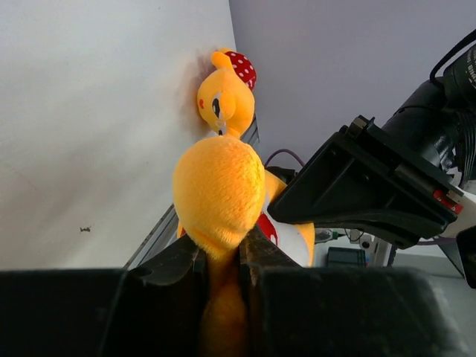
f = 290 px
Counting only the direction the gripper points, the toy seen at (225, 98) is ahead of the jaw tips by 282 mm.
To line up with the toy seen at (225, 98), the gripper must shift left.
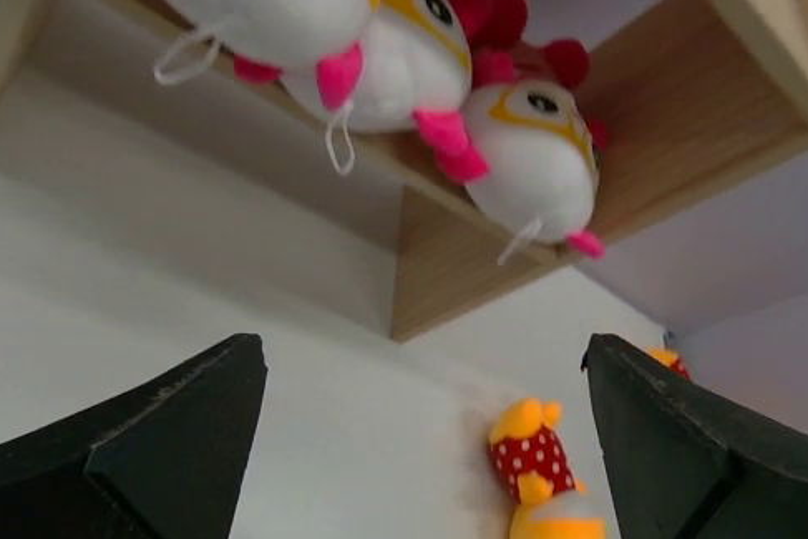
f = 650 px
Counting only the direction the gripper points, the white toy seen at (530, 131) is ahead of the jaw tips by 235 mm.
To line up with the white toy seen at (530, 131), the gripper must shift right.
